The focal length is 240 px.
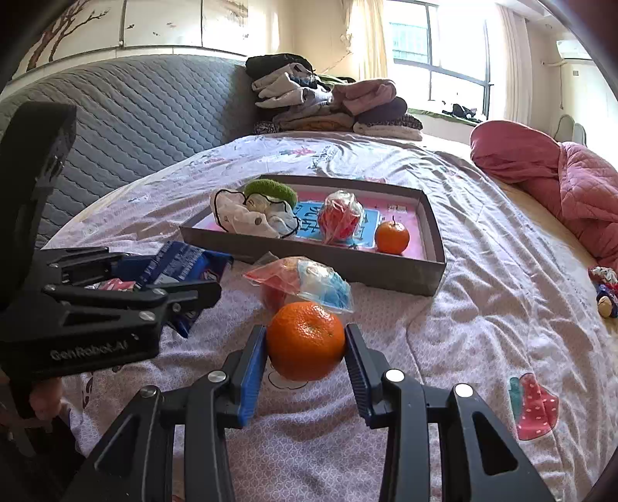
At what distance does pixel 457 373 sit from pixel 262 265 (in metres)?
0.17

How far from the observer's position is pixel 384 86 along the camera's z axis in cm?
92.0

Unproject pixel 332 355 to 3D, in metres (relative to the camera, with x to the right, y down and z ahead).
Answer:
(0.012, 0.039, 0.102)

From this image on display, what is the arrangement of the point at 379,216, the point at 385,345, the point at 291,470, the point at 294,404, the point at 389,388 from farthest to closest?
the point at 379,216
the point at 385,345
the point at 294,404
the point at 291,470
the point at 389,388

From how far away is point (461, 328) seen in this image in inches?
6.54

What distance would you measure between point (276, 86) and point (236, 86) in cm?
24.1

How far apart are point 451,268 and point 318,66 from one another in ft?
9.48

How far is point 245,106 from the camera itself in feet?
3.74

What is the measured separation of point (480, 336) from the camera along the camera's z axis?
0.15 metres

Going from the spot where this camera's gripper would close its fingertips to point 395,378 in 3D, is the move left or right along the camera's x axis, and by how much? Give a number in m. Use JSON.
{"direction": "right", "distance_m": 0.029}

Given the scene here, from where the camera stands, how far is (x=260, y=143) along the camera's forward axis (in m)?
0.82

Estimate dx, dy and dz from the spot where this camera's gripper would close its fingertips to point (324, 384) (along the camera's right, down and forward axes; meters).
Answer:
(0.011, 0.039, 0.015)

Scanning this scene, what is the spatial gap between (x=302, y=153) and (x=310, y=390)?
661 millimetres

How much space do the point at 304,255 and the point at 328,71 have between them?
2.84 m

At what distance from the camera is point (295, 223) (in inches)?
10.85

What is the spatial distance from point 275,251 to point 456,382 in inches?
7.75

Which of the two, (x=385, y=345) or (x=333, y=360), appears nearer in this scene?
(x=333, y=360)

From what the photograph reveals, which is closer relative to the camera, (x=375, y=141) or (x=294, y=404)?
(x=294, y=404)

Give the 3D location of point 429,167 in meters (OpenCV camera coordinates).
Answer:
(0.337, -0.284, 0.547)

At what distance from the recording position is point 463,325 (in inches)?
6.62

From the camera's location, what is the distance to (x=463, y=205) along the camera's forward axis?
369mm

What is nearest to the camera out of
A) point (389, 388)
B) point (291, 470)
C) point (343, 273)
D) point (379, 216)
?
point (389, 388)

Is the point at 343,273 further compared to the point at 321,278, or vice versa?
the point at 343,273

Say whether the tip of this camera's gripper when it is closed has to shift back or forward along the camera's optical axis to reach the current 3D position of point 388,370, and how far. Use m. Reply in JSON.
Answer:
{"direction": "back", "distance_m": 0.054}

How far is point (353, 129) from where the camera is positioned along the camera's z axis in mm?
1135

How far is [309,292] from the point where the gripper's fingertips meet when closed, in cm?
3.1

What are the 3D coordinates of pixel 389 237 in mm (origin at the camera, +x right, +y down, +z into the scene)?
(86, -34, 237)
